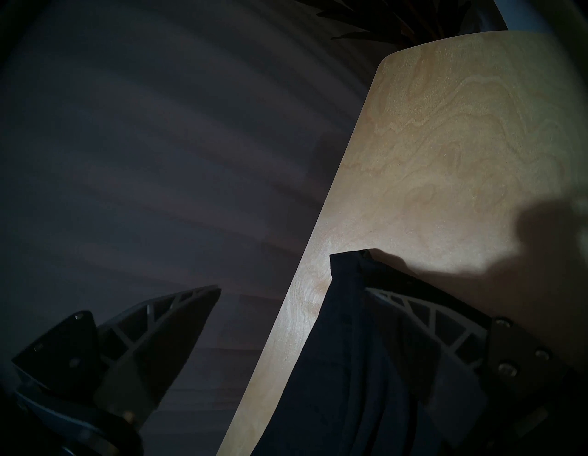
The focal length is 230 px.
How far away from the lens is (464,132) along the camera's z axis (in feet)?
0.563

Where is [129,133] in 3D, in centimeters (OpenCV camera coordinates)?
(-44.1, -25.5, 55.0)

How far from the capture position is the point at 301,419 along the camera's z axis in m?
0.209

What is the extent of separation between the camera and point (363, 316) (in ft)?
0.627

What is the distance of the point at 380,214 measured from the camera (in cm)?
22.0

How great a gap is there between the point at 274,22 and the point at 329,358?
3.004 feet

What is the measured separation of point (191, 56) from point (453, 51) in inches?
26.16

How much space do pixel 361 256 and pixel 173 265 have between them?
27.35 inches

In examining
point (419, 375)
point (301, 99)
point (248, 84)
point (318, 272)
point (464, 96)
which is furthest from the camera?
point (301, 99)

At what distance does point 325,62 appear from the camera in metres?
0.766

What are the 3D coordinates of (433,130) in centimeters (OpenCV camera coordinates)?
(13.7, -9.2, 19.7)

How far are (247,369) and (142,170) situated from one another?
93.8 cm

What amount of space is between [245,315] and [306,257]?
72.8cm

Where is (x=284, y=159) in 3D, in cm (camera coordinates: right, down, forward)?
(-2.4, -24.1, 80.1)

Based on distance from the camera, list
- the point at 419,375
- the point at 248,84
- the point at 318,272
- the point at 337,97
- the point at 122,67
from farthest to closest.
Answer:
1. the point at 337,97
2. the point at 248,84
3. the point at 122,67
4. the point at 318,272
5. the point at 419,375

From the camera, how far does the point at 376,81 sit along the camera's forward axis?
281 mm

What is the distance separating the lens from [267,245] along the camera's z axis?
34.24 inches

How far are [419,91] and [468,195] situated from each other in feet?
0.454

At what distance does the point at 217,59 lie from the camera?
603 mm

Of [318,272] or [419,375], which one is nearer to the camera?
[419,375]

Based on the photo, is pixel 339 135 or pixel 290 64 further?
pixel 339 135

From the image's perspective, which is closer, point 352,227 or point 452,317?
point 452,317

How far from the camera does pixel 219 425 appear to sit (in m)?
0.984
